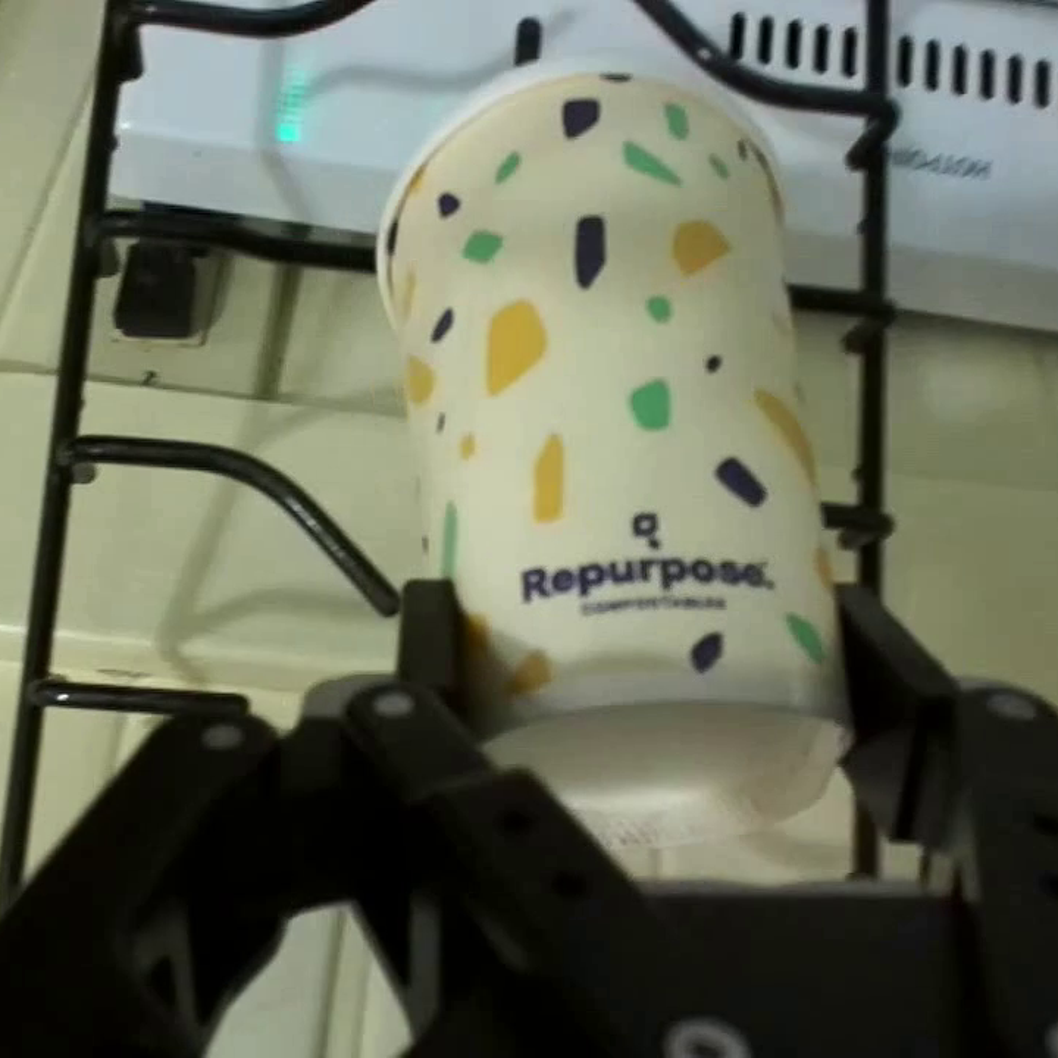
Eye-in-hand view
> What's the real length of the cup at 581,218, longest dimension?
Approximately 131 mm
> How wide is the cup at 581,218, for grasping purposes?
Approximately 59 mm
